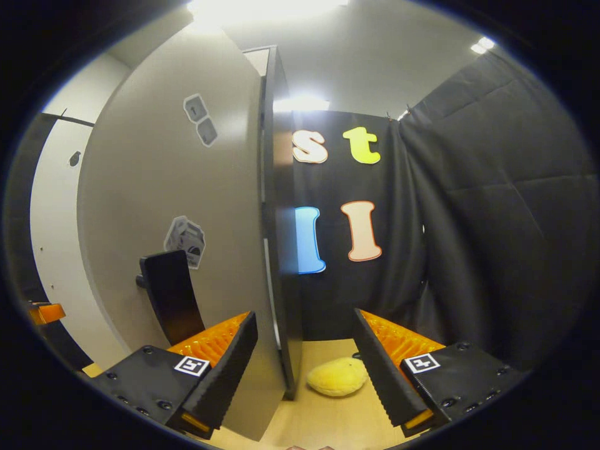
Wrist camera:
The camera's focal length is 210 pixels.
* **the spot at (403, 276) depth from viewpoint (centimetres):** 80
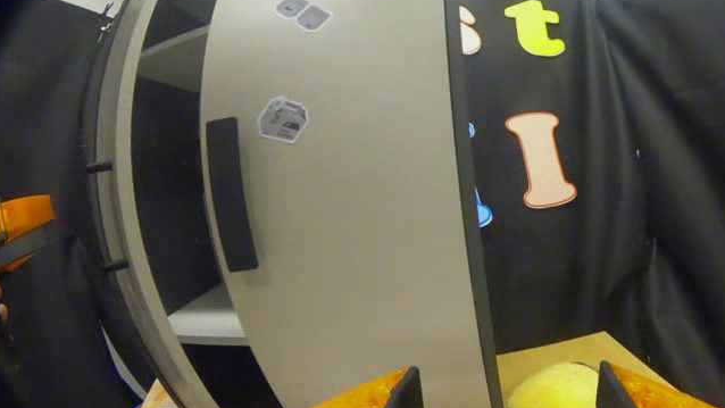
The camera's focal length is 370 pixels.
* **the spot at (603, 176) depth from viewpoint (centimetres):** 83
